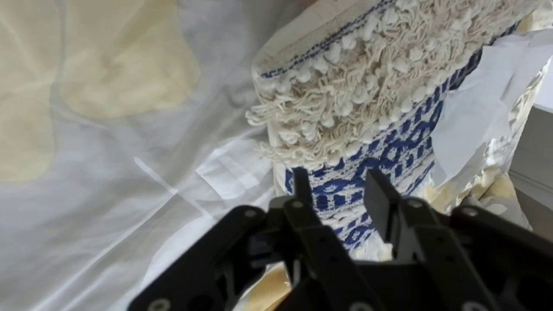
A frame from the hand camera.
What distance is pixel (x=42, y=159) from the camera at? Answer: 22.7 centimetres
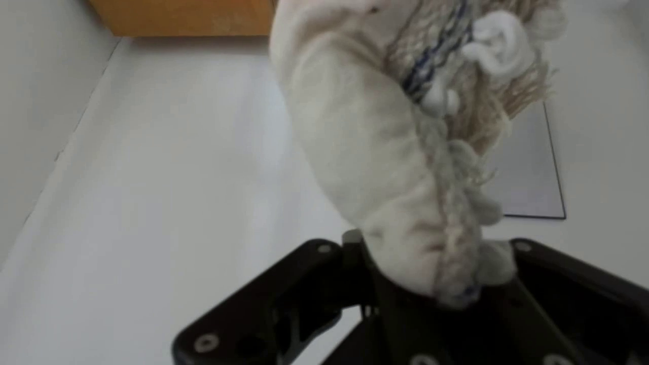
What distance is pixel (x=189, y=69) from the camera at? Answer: 107.8 centimetres
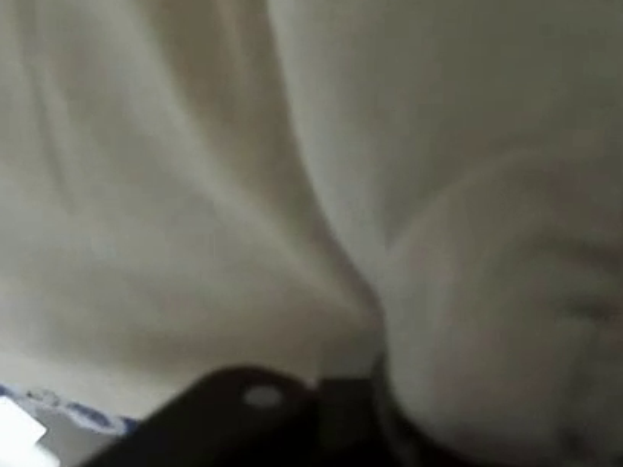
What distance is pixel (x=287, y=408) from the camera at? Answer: 11.7 centimetres
